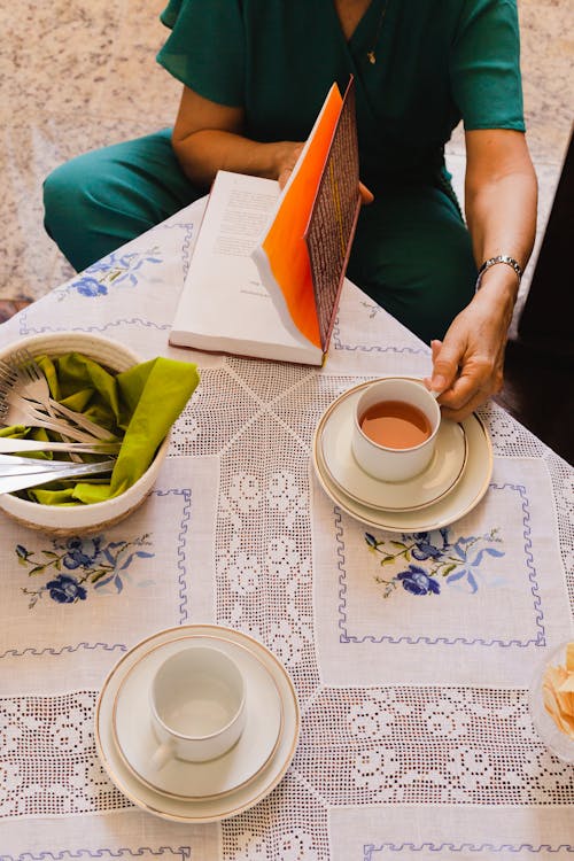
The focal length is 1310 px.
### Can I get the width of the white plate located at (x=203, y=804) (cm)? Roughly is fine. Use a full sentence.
In reality, the white plate located at (x=203, y=804) is 18 centimeters wide.

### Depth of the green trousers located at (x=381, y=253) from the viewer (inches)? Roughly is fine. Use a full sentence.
The green trousers located at (x=381, y=253) has a depth from the camera of 75 inches.

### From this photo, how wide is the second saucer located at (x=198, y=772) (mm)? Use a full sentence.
Side to side, the width of the second saucer located at (x=198, y=772) is about 154 millimeters.

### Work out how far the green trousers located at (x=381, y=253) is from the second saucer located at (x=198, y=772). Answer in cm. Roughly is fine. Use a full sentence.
In the real scene, the green trousers located at (x=381, y=253) and the second saucer located at (x=198, y=772) are separated by 94 centimeters, point to point.

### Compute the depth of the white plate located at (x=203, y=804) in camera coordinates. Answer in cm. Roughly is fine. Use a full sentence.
The distance between the lens and the white plate located at (x=203, y=804) is 118 centimeters.

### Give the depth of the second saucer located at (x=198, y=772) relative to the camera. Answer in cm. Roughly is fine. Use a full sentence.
Relative to the camera, the second saucer located at (x=198, y=772) sits at a depth of 119 centimeters.

